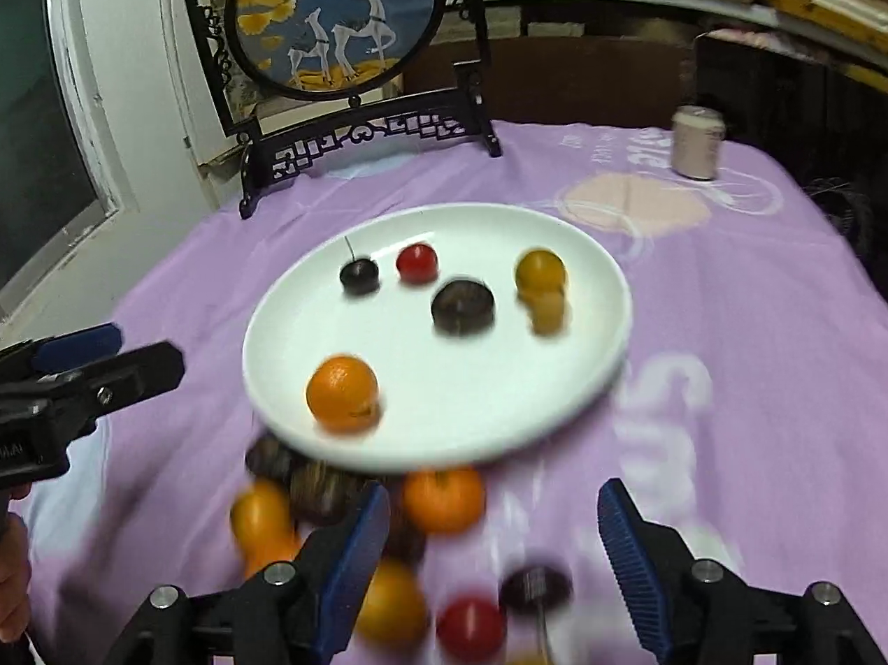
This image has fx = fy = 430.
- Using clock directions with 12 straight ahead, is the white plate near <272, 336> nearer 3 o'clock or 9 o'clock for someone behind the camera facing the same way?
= 9 o'clock
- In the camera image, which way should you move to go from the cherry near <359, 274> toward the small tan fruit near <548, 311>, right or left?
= right
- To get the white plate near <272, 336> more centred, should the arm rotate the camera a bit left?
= yes
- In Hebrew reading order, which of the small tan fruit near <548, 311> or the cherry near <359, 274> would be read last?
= the cherry
